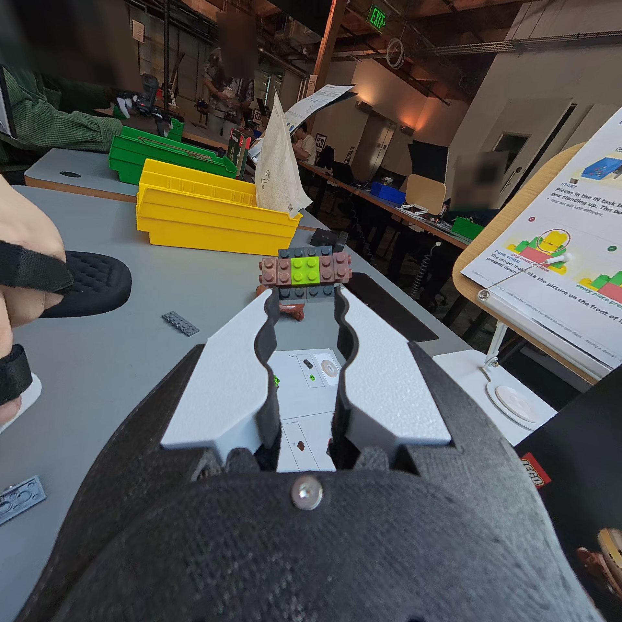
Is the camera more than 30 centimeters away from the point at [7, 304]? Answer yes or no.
no
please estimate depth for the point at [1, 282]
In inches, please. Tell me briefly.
The distance from the camera to the point at [1, 282] is 4.7 inches.
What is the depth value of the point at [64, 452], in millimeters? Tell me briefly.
From where the picture was taken, the point at [64, 452] is about 189 millimeters away.
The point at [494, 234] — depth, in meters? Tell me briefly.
From the viewpoint of this photo, the point at [494, 234] is 0.368 meters away.
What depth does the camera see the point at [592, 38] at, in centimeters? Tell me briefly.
Measured from the camera, the point at [592, 38] is 299.4 centimeters away.
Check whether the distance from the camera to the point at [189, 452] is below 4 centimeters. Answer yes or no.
no
